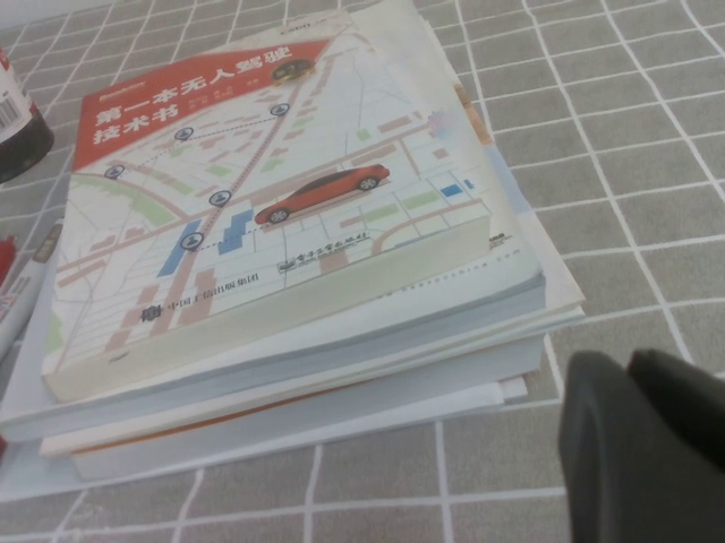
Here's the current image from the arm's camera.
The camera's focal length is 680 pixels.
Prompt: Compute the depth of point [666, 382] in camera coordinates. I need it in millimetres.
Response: 97 millimetres

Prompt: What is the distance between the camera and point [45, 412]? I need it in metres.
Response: 0.263 metres

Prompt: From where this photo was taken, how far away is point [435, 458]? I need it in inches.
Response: 10.2 inches

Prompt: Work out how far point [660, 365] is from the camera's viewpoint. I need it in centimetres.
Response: 10.0 centimetres

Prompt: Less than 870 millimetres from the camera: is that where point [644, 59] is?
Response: Yep

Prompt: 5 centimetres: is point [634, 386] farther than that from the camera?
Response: Yep

